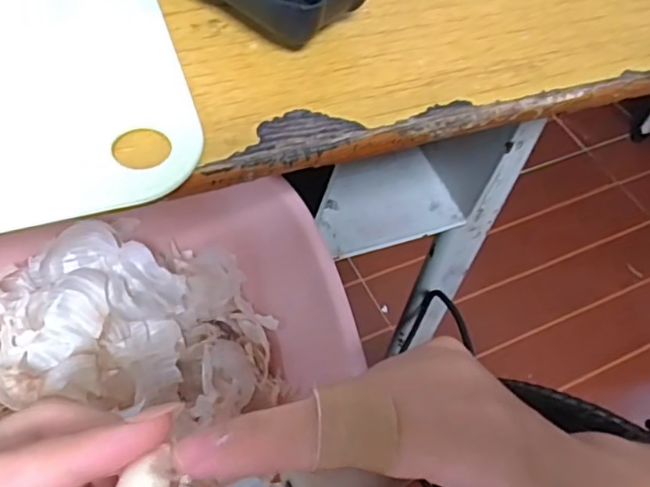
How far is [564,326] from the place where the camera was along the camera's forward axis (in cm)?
149.6

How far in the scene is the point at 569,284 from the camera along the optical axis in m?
1.39

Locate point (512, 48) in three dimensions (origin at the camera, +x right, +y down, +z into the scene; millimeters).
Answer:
(76, -81, 262)

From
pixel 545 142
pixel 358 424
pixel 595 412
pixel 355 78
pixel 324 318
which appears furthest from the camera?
pixel 545 142

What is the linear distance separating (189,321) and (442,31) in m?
0.18

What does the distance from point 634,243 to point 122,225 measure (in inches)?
49.59

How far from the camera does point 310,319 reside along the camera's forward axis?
28.2cm

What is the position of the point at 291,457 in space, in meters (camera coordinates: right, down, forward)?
(-0.008, 0.048, 0.134)

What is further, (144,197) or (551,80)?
(551,80)

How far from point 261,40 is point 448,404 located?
0.538 feet

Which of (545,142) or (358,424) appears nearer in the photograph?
(358,424)

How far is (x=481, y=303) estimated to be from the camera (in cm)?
150.8

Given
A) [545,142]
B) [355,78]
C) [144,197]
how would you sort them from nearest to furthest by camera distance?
[144,197], [355,78], [545,142]

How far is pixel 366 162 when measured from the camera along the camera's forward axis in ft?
1.37

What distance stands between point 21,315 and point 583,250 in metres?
1.29

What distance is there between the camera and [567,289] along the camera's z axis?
4.574 feet

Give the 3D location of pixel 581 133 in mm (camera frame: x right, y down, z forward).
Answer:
(596, -258, 1502)

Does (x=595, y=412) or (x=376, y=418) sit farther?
(x=595, y=412)

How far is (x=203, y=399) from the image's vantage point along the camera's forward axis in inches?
10.91

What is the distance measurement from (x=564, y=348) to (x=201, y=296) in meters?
1.39

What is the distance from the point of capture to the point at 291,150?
0.21 m

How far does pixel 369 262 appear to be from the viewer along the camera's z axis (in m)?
1.12

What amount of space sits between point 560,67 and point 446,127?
2.31 inches
